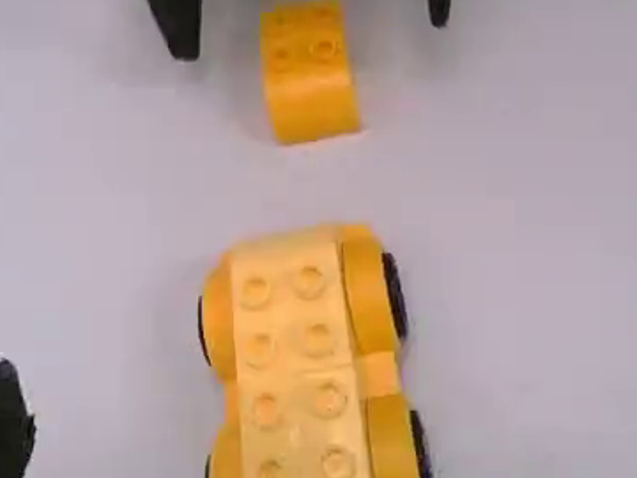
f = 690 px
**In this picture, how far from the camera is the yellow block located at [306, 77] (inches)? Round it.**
10 in

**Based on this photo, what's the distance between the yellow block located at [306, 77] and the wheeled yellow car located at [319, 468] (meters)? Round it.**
0.13 m

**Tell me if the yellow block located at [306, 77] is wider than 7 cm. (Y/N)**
N

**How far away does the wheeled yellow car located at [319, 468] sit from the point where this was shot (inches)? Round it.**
7 in

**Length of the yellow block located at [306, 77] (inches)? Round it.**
2 in

